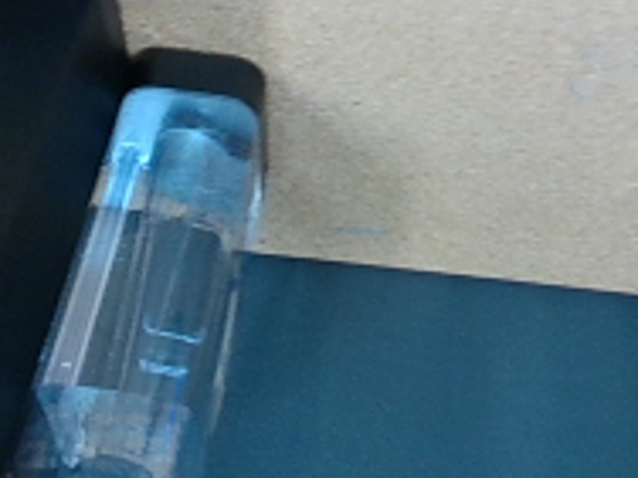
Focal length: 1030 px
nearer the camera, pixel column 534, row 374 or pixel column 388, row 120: pixel column 388, row 120
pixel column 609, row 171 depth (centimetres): 63.1
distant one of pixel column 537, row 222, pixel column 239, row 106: pixel column 537, row 222
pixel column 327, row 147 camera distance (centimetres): 64.9
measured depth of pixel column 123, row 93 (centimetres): 58.8
